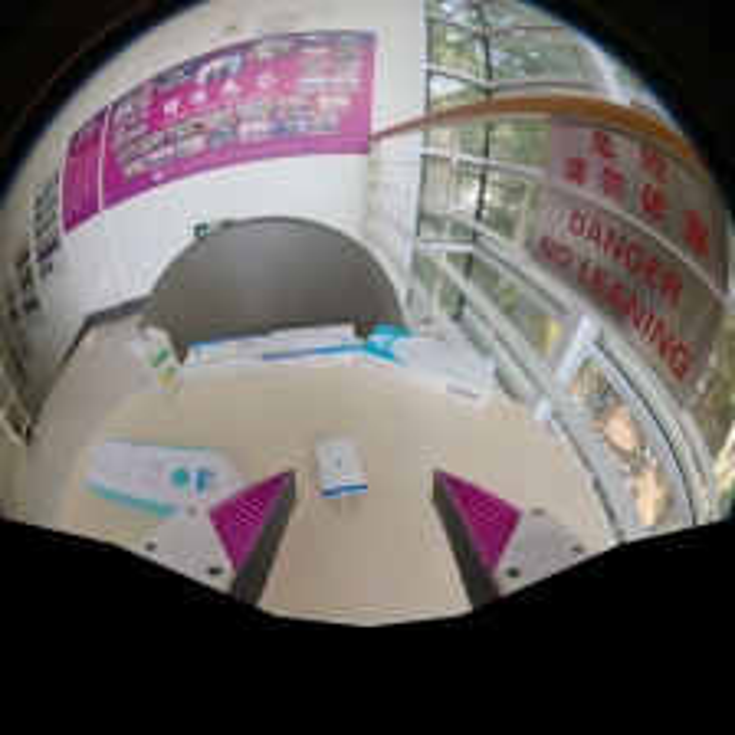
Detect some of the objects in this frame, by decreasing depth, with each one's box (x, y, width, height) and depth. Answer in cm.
white metal railing: [364, 102, 338, 439], 205.3 cm
gray chair: [138, 217, 269, 144], 85.9 cm
white medicine box: [266, 325, 92, 46], 33.8 cm
white medicine box: [184, 335, 85, 46], 32.0 cm
white medicine box: [358, 325, 137, 82], 30.9 cm
white medicine box: [128, 325, 56, 69], 25.4 cm
white power strip: [85, 440, 164, 72], 17.5 cm

